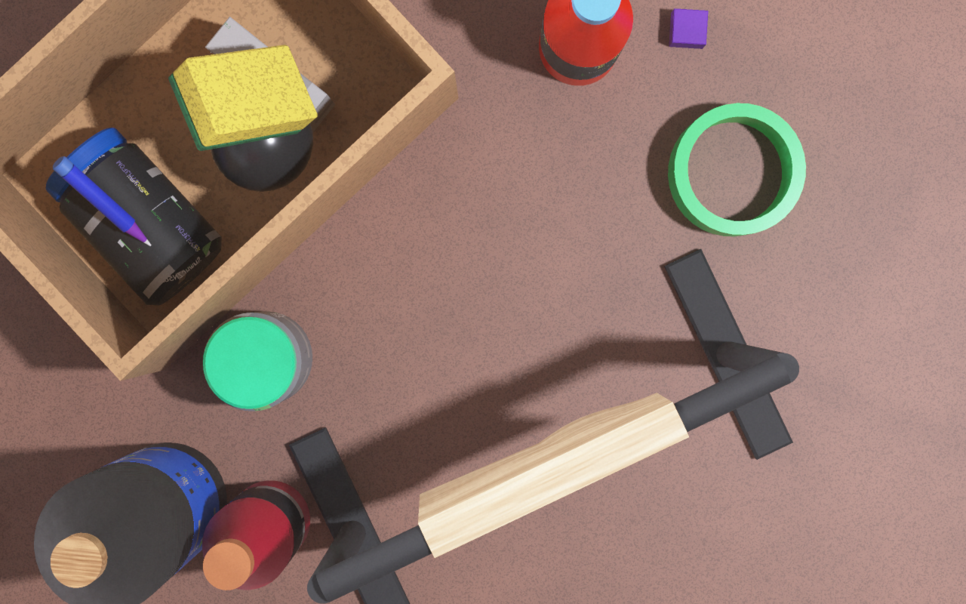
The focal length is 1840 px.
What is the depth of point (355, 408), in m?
1.383
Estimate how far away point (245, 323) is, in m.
1.274
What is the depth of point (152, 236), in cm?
130.6
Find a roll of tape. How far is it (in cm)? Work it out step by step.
Location: (784, 149)
Edge pixels: (670, 191), (802, 148)
Span in pixels = √((802 − 670)² + (191 − 148)²) = 139 px
Actual span ≈ 9.9 cm
Depth = focal length × actual span ÷ span in pixels = 1840 × 9.9 ÷ 139 = 131.1 cm
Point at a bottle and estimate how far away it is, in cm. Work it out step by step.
Location: (254, 536)
Edge pixels: (226, 504), (282, 571)
Span in pixels = √((282 − 226)² + (571 − 504)²) = 87 px
Actual span ≈ 5.8 cm
Depth = focal length × actual span ÷ span in pixels = 1840 × 5.8 ÷ 87 = 122.7 cm
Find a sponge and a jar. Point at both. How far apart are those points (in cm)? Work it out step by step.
Sponge: at (242, 97), depth ≈ 120.4 cm
Jar: at (151, 211), depth ≈ 130.9 cm
Offset in the image plane ≈ 10.5 cm
Depth offset = 130.9 − 120.4 = 10.5 cm
Straight-line distance = √(offset in the image plane² + depth offset²) = √(10.5² + 10.5²) = 14.8 cm
